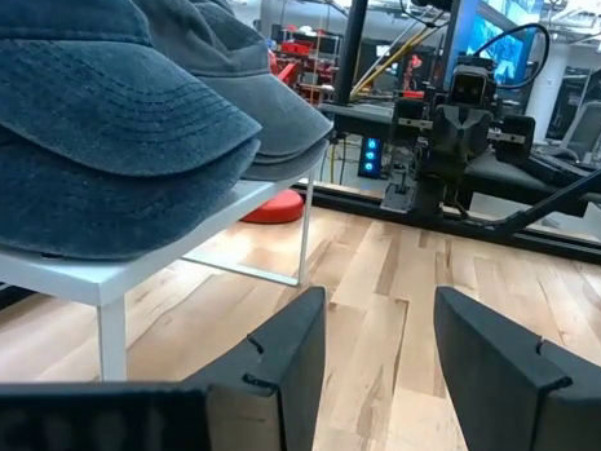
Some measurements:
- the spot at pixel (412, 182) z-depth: 31.2 in
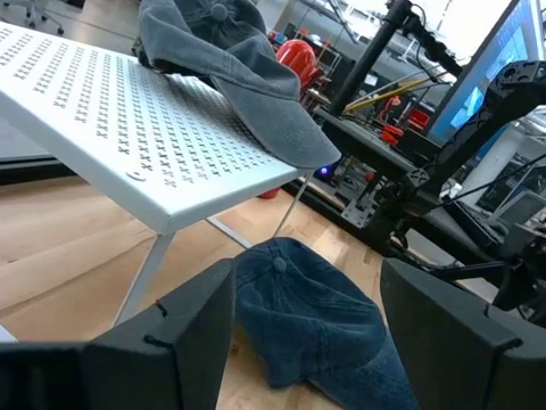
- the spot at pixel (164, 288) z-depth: 14.3 in
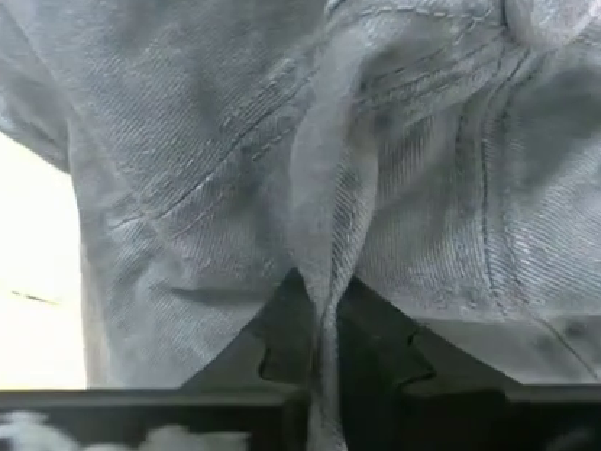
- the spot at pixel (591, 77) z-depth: 4.3 in
